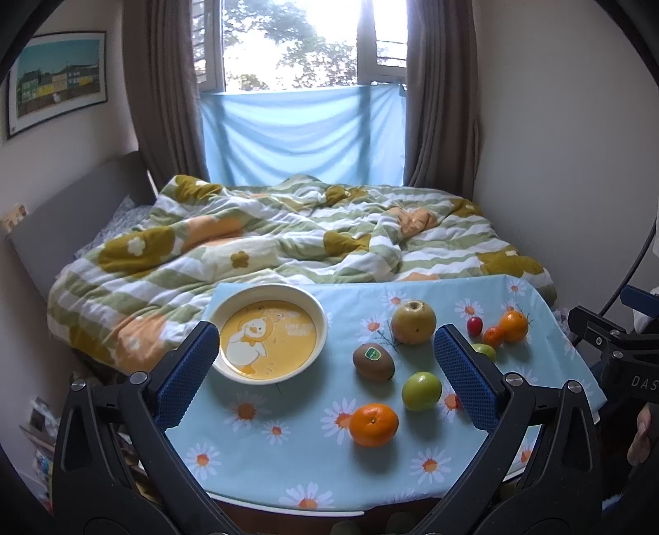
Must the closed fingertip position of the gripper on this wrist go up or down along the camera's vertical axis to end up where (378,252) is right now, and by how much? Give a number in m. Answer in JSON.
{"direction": "up", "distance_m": 0.033}

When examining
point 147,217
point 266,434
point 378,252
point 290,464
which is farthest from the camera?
point 147,217

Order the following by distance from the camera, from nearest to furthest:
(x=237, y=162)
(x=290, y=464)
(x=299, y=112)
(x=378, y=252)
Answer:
(x=290, y=464) → (x=378, y=252) → (x=299, y=112) → (x=237, y=162)

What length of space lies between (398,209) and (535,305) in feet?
2.447

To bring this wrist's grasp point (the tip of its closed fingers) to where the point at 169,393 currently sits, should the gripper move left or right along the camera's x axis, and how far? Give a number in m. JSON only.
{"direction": "left", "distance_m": 0.053}

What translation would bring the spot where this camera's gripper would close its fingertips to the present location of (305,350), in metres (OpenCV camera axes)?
(-0.034, 0.115, 0.232)

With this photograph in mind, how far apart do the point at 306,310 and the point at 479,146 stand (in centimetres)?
140.6

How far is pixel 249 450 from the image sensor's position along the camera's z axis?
0.772ft

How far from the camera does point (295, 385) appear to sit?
322mm

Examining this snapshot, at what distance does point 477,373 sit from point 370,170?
1.649 m

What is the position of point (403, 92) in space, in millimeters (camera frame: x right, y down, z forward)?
(467, -975, 1291)

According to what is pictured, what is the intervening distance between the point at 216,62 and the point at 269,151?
2.405 feet

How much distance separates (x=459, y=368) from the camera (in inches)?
3.34

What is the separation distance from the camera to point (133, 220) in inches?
40.44

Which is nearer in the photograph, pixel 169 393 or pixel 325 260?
pixel 169 393

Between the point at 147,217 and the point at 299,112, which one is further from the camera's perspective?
the point at 299,112

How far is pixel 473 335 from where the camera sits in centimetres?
36.2

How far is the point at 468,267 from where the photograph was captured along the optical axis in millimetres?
710

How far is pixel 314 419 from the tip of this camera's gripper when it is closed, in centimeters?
23.7

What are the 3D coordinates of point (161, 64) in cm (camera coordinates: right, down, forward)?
(-96.4, -108.1, 92.1)

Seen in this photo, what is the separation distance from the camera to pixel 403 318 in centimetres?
35.6

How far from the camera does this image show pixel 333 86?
1327mm

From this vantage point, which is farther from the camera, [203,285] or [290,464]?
[203,285]

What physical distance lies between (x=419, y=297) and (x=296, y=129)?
135.4 cm

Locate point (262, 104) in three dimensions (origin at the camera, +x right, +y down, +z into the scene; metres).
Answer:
(-0.402, -0.908, 1.343)

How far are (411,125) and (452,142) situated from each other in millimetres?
284

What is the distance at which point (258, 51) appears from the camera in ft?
3.827
